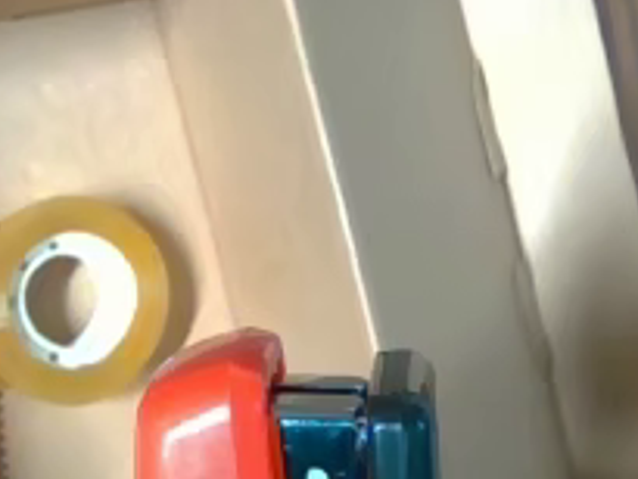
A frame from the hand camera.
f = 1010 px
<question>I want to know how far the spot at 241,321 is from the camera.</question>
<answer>299 mm.</answer>
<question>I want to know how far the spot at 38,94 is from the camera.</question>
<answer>295 mm.</answer>
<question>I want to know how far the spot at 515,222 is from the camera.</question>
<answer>334 mm.</answer>
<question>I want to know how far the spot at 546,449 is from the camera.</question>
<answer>323 mm.</answer>
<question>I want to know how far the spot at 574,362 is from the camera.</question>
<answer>341 mm.</answer>
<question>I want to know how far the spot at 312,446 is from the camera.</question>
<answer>78 mm.</answer>
